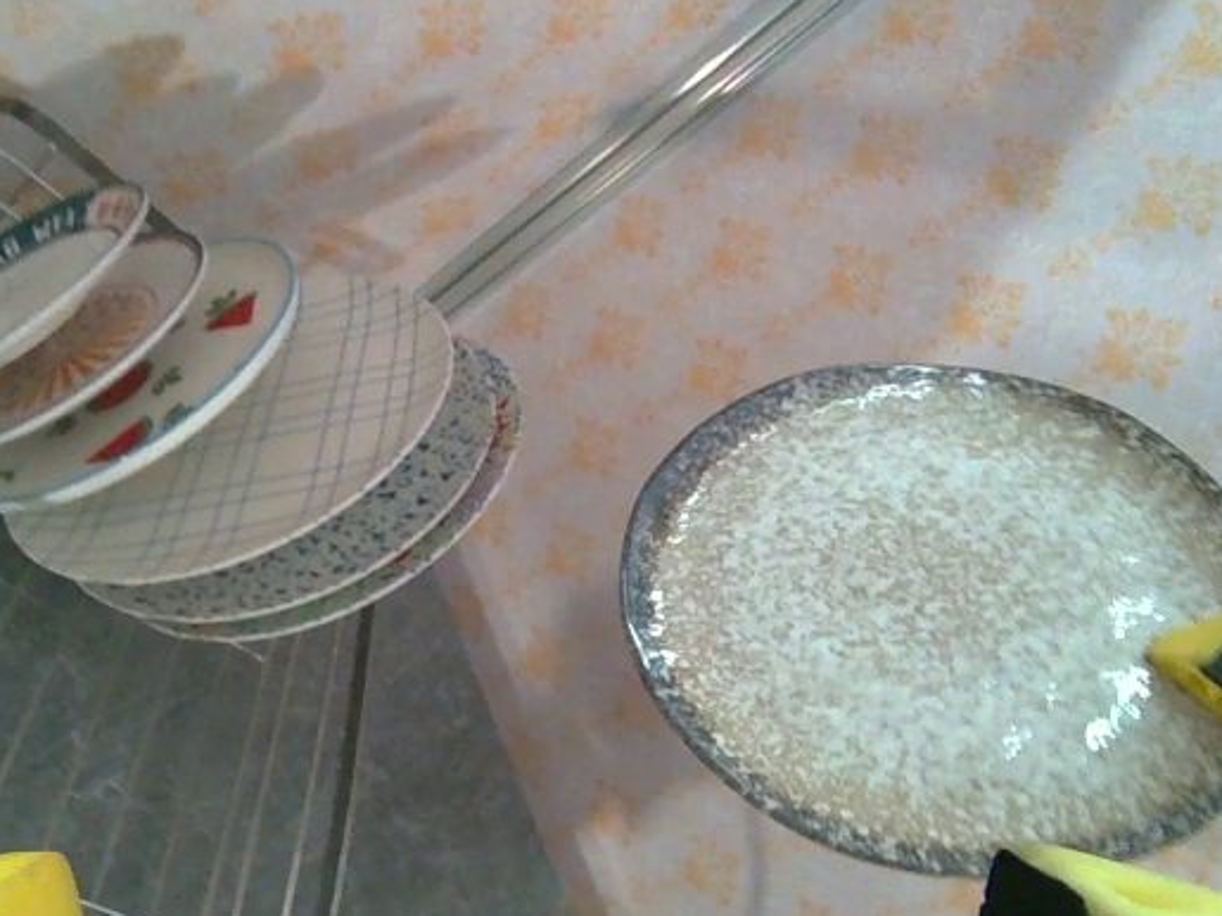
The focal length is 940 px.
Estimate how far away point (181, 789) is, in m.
0.521
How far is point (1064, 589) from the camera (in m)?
0.415
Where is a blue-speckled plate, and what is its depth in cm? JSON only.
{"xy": [414, 499], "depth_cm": 45.3}
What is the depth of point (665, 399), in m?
0.764
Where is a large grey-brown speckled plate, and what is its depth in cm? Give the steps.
Position in the image: (902, 577)
Edges: (622, 575), (1144, 647)
Span in pixels = √((1144 − 622)² + (647 − 575)²) = 527 px
Physical span ≈ 22.2 cm
Distance from the camera = focal length × physical span / span in pixels = 940 × 22.2 / 527 = 39.6 cm
